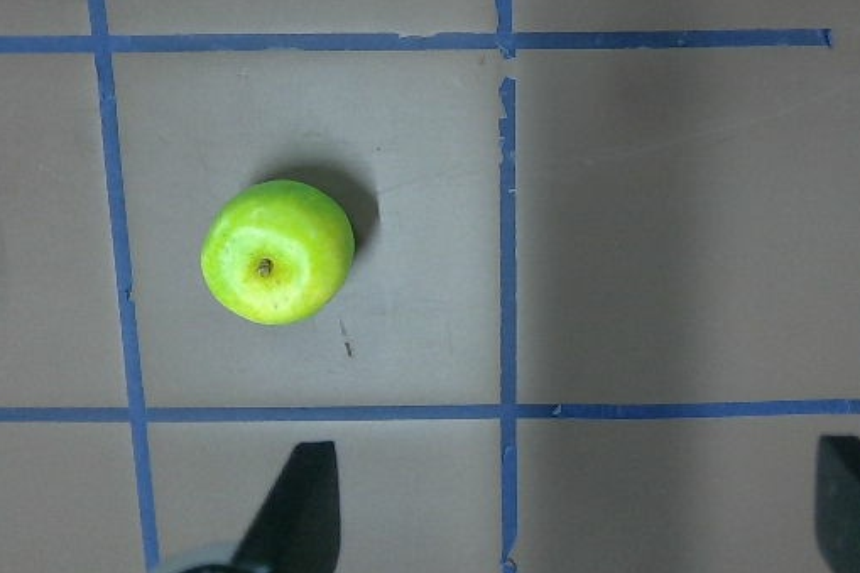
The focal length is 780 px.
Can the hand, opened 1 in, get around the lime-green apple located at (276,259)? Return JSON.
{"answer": false}
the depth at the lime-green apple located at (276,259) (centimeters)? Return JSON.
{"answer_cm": 42.4}
